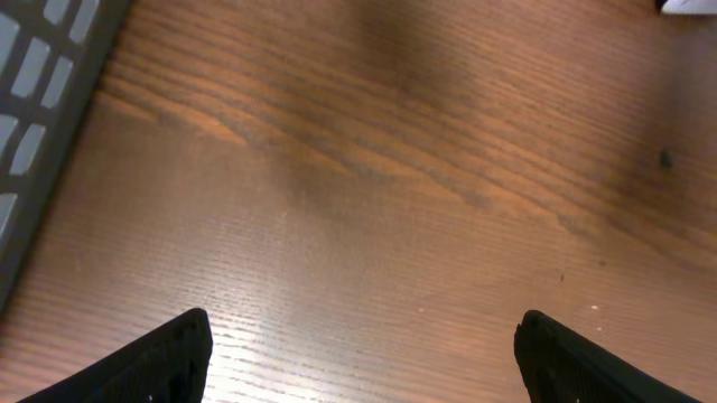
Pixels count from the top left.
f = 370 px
<question>In which direction and by how much should the end effector translate sideways to align with the grey plastic basket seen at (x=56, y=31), in metres? Just the number. Count right as positive.</question>
<answer>-0.140</answer>
<question>If I'm looking through this camera, how far away is the grey plastic basket, in metres? Just the number.</question>
<answer>0.166</answer>
